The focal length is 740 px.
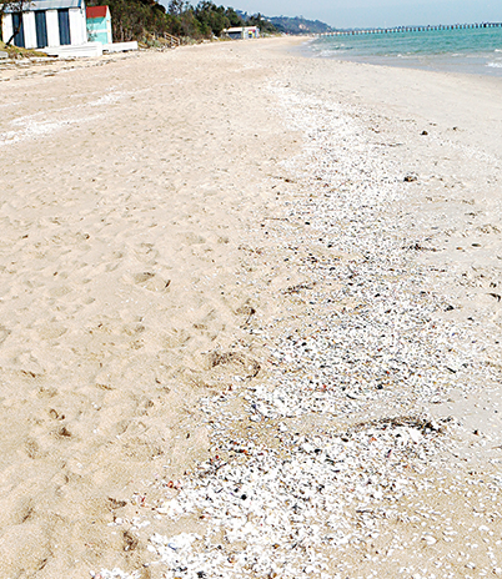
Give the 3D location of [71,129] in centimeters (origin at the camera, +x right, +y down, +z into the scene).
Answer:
(-298, -267, 1200)

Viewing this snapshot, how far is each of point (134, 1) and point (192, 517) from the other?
74.4 metres

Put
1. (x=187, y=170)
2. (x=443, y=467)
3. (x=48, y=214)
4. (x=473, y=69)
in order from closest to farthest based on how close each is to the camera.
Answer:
1. (x=443, y=467)
2. (x=48, y=214)
3. (x=187, y=170)
4. (x=473, y=69)

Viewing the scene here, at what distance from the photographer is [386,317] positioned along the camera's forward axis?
469cm

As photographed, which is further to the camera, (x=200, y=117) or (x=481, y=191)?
(x=200, y=117)

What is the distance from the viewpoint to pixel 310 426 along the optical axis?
3.61 meters

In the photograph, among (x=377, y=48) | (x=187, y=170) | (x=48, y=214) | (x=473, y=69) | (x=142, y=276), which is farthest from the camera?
(x=377, y=48)

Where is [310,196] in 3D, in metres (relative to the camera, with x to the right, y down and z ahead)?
(0.60, -0.95, 7.47)

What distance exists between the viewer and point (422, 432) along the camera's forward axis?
3482mm

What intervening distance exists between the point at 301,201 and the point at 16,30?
44.5 meters

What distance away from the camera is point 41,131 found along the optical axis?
471 inches

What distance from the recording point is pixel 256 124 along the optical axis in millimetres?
11644

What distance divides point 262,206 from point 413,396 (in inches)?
145

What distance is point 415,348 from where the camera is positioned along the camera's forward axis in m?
4.28

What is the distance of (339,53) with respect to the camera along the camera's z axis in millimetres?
56522

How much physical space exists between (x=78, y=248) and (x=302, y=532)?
3.87 m

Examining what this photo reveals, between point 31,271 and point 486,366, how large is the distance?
135 inches

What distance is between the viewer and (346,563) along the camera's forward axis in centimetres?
271

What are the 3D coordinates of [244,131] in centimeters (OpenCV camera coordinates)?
(-10, -238, 1096)

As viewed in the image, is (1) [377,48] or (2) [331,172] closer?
(2) [331,172]

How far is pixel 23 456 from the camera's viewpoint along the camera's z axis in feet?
11.2

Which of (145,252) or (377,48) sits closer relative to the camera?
(145,252)

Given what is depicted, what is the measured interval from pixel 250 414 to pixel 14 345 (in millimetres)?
1660
